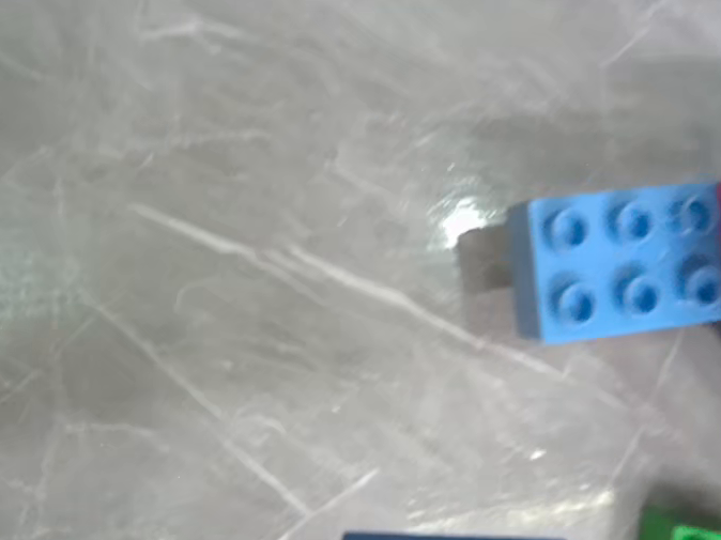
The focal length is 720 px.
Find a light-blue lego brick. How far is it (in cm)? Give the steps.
Location: (616, 256)
Opposite edges: (611, 192), (626, 332)
Span in pixels = sqrt((626 - 611)**2 + (332 - 192)**2) = 141 px
True span ~ 3.2 cm
Depth = focal length * true span / span in pixels = 720 * 3.2 / 141 = 16.3 cm
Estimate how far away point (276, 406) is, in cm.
19.0
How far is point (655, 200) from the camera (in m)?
0.17
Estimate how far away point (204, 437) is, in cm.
18.6
